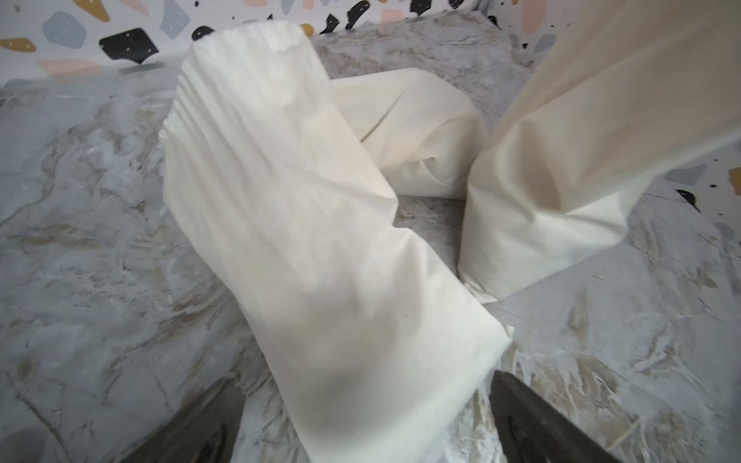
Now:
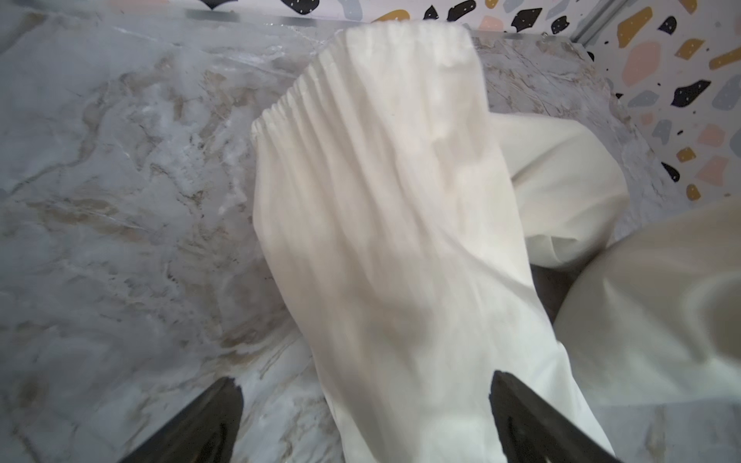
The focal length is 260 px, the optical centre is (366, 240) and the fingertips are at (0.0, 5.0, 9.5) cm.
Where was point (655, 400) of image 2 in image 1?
[538, 274]
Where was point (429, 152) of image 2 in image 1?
[281, 115]
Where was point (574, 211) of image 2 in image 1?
[425, 135]
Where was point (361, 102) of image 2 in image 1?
[214, 90]
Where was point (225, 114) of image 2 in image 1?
[156, 140]
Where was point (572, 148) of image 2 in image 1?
[414, 89]
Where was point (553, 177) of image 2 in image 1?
[404, 114]
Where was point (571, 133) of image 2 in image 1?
[412, 78]
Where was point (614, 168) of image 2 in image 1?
[458, 96]
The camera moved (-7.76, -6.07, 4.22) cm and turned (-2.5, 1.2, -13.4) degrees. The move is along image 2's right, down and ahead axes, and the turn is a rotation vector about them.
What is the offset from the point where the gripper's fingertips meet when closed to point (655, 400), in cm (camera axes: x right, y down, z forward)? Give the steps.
Same point in image 1: (538, 274)
Lens distortion: small
Corrected for the turn = (538, 274) rotated by (2.5, -1.2, 13.4) degrees = (518, 300)
Shift in x = 518 - 655 = -137 px
Pixels from centre = 518 - 366 = 152 px
Depth = (focal length * move right - pixels from centre * move ahead) / shift = (260 * (-7.76) - 152 * 4.22) / (-137) = (-2017.6 - 641.44) / (-137) = -2659.04 / (-137) = 19.4 cm
Right of the camera ≈ 21.7 cm
Down from the camera ≈ 11.2 cm
Offset = (right, down, depth) - fingertips = (21.7, 11.2, 19.4) - (0.0, 5.0, 9.5) = (21.7, 6.2, 9.9) cm
Between the fingers? no
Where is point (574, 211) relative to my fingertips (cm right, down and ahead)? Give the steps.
Same point in image 1: (425, 135)
Lens distortion: small
Corrected for the turn = (425, 135) rotated by (2.5, -1.2, 13.4) degrees = (445, 139)
Shift in x = 445 - 574 = -129 px
Pixels from centre = 445 - 366 = 79 px
Depth = (focal length * move right - pixels from centre * move ahead) / shift = (260 * (-7.76) - 79 * 4.22) / (-129) = (-2017.6 - 333.38) / (-129) = -2350.98 / (-129) = 18.2 cm
Right of the camera = (x - centre x) * depth / focal length = (574 - 366) * 18.2 / 260 = 14.6 cm
Down from the camera = (y - centre y) * depth / focal length = (211 - 240) * 18.2 / 260 = -2.0 cm
Offset = (right, down, depth) - fingertips = (14.6, -2.0, 18.2) - (0.0, 5.0, 9.5) = (14.6, -7.0, 8.7) cm
Between the fingers? no
